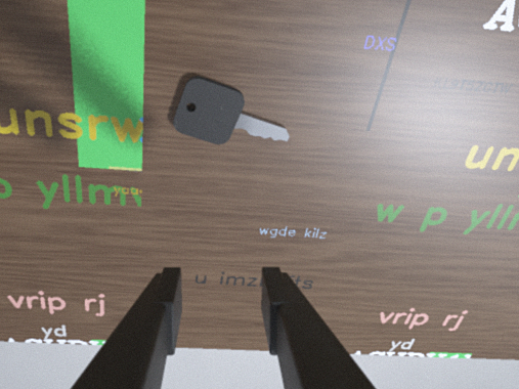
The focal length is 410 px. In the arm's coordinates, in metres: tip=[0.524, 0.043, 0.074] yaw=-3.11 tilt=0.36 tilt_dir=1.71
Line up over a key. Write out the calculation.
Key: at (219, 114)
Spot straight below the gripper: (214, 182)
Error right in the picture ≈ 0.003 m
Error up in the picture ≈ 0.035 m
Picture right, in the arm's axes = (cos(yaw), sin(yaw)) = (cos(-3.11), sin(-3.11)) = (-1.000, -0.032)
Picture up, in the arm's axes = (-sin(yaw), cos(yaw)) = (0.032, -1.000)
Move = error right · picture right + error up · picture up = 0.003 · (-1.000, -0.032) + 0.035 · (0.032, -1.000) = (-0.002, -0.035) m
Goal = tip + move = (0.524, 0.043) + (-0.002, -0.035) = (0.522, 0.008) m
Length of the move = √((-0.002)² + (-0.035)²) = 0.035 m
Already lined up (within 0.02 m)? 0.035 ≥ 0.02, so no
